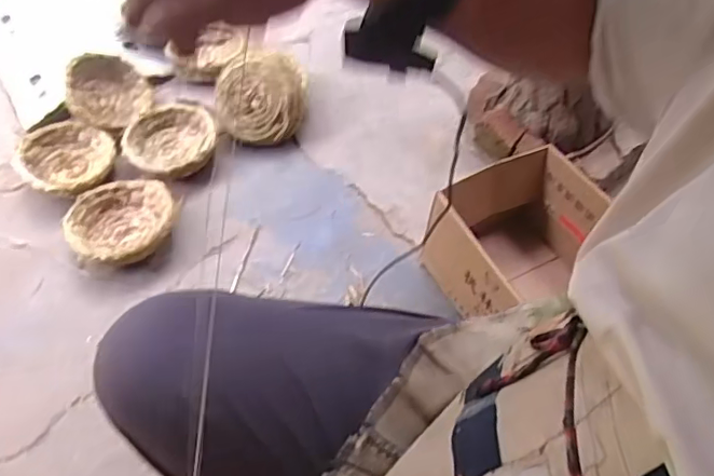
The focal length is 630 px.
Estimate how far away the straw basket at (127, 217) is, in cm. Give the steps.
Edge pixels: (62, 220), (175, 220)
True size ≈ 20.0 cm
Size in pixels = 175 − 62 = 113 px
Depth = focal length × true size / size in pixels = 630 × 20.0 / 113 = 111.5 cm
